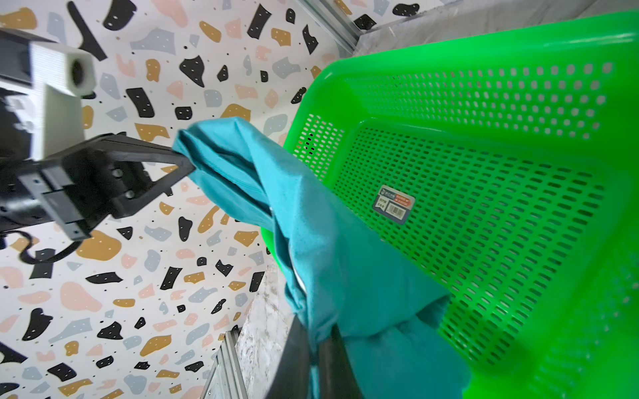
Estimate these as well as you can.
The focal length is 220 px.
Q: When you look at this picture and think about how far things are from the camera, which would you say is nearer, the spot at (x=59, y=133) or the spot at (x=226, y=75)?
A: the spot at (x=59, y=133)
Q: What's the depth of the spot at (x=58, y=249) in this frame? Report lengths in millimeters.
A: 364 millimetres
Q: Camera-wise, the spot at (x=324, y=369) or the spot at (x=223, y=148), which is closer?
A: the spot at (x=324, y=369)
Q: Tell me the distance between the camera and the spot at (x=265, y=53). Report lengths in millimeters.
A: 421 millimetres
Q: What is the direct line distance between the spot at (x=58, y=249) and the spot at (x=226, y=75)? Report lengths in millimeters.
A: 386 millimetres
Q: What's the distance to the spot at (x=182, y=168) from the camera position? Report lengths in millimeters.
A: 218 millimetres
